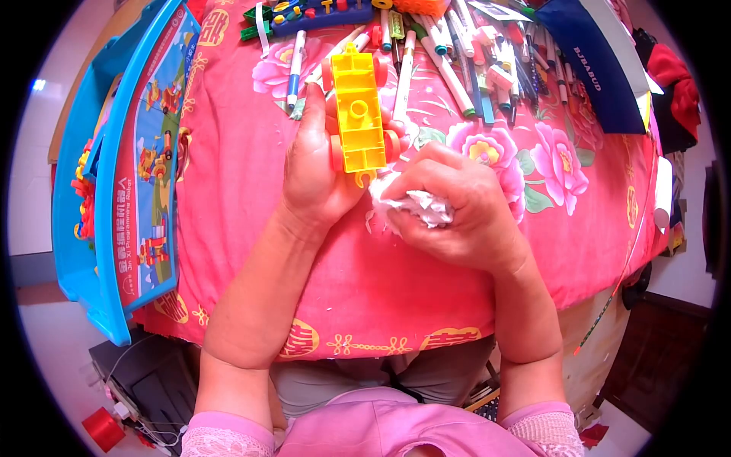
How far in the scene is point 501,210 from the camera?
0.438 feet

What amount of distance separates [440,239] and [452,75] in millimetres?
190

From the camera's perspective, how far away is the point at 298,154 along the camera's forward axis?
154 mm

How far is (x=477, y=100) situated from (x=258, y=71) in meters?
0.257

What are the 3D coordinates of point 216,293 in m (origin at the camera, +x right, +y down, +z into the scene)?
(-0.174, 0.084, 0.223)

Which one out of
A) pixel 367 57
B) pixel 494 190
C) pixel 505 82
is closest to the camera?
pixel 494 190

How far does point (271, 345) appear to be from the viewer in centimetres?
20.3

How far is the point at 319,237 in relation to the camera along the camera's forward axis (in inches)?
7.73

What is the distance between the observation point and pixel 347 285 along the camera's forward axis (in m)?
0.219

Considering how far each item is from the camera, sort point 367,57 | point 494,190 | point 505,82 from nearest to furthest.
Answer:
point 494,190, point 367,57, point 505,82

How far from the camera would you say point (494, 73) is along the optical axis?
0.652 feet

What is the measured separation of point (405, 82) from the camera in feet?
0.708

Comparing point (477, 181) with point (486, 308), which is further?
point (486, 308)

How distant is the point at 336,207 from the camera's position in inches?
7.31

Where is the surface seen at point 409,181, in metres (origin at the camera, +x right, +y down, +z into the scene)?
(0.029, -0.025, 0.149)

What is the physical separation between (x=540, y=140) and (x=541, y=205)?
0.266ft

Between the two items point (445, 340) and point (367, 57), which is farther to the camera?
point (445, 340)

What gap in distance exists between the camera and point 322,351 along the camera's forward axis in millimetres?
235

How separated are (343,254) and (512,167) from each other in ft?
0.645

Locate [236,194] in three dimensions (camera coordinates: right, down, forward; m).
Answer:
(-0.136, -0.028, 0.218)

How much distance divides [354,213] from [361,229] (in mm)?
17

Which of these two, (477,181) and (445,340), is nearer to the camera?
(477,181)

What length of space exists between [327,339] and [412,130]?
0.779ft
